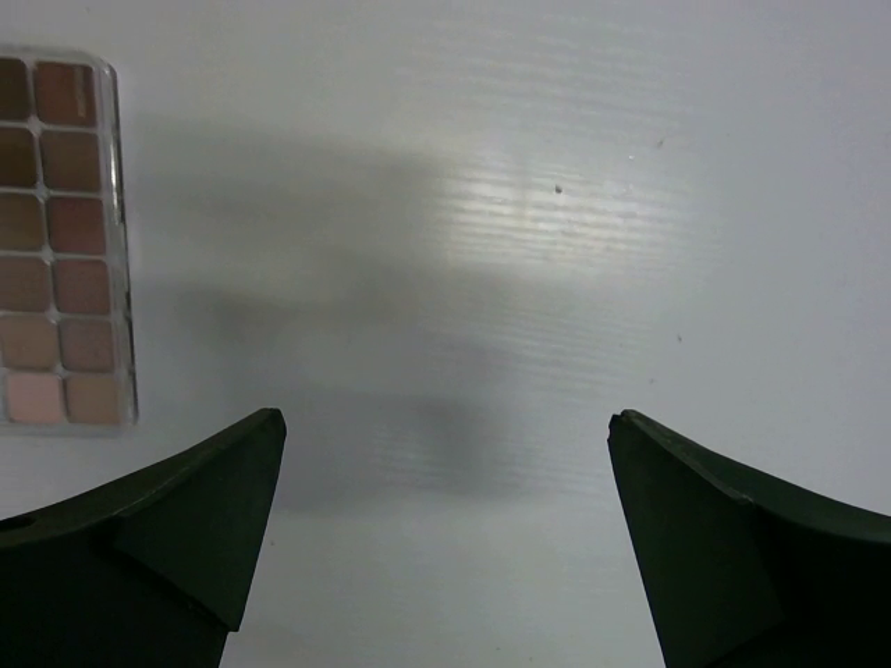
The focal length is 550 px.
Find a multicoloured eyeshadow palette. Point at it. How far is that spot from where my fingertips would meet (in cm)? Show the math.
Where the fingertips would meet: at (445, 420), depth ≈ 14.9 cm
Multicoloured eyeshadow palette: at (66, 348), depth ≈ 19.6 cm
Ahead = object depth − fingertip depth = 19.6 − 14.9 = 4.7 cm
Right of the fingertips ≈ -13.8 cm
Down from the fingertips ≈ -1.9 cm
Distance = √(ahead² + right² + down²) = √(4.7² + (-13.8)² + (-1.9)²) = 14.7 cm
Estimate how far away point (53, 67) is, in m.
0.175
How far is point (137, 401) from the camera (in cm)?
20.4
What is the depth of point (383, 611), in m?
0.234
